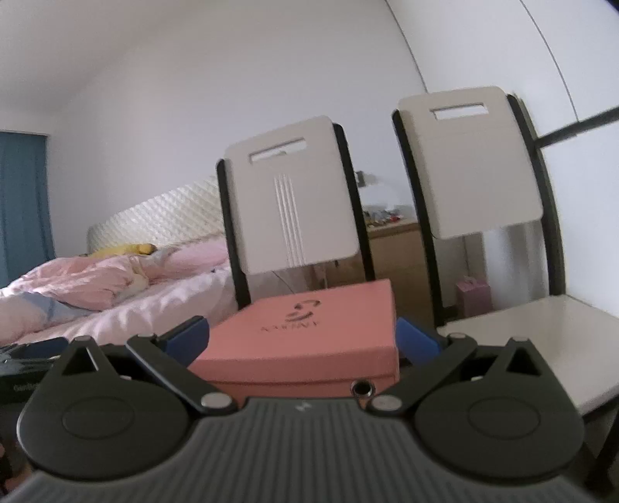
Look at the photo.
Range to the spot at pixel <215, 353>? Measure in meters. 0.349 meters.
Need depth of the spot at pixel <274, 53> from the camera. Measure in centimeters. 147.3 centimeters.
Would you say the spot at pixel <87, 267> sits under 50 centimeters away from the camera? No.
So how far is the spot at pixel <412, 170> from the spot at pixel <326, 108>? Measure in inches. 41.8 inches.
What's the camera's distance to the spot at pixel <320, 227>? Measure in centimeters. 64.1 centimeters.
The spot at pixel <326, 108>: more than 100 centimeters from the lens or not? Yes.
